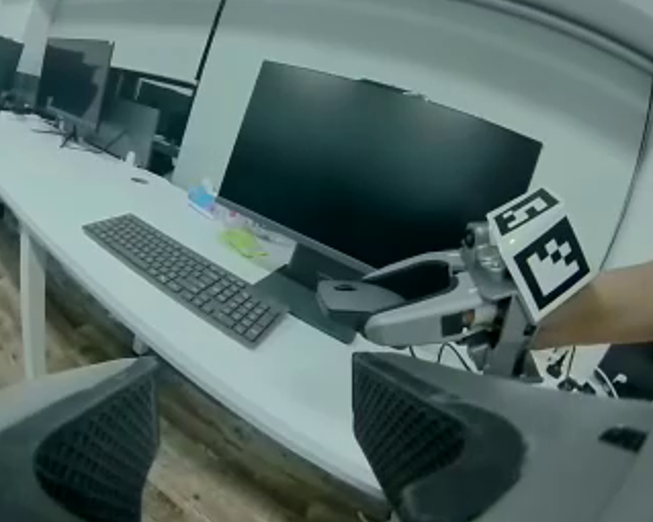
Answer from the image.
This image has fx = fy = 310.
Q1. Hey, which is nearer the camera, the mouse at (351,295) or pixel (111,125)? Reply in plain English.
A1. The mouse at (351,295), by the look of it.

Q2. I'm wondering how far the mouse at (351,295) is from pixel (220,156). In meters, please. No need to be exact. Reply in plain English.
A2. Just about 1.18 metres.

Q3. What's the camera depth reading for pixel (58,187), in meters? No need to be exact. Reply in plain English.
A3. Its depth is about 0.59 metres.

